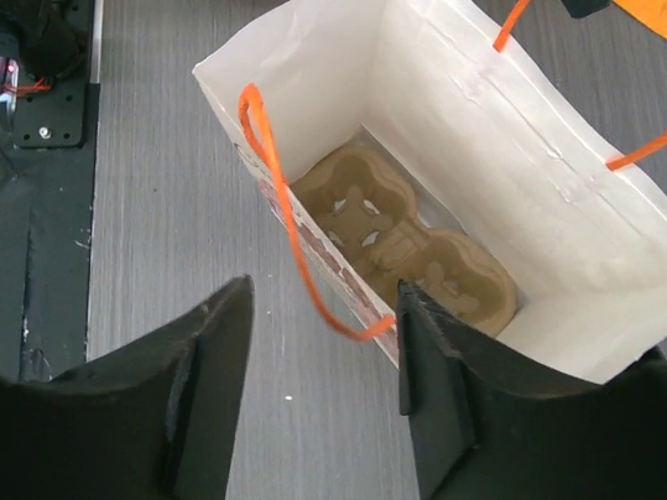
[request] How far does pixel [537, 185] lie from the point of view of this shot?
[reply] 26.6 centimetres, roughly.
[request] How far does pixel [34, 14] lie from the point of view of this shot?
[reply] 38.2 centimetres, roughly.
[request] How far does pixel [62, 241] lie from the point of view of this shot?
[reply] 46.9 centimetres, roughly.
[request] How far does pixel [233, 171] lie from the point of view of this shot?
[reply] 48.0 centimetres, roughly.
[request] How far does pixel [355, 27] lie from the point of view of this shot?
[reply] 25.0 centimetres, roughly.
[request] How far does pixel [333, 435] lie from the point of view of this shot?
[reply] 44.8 centimetres, roughly.
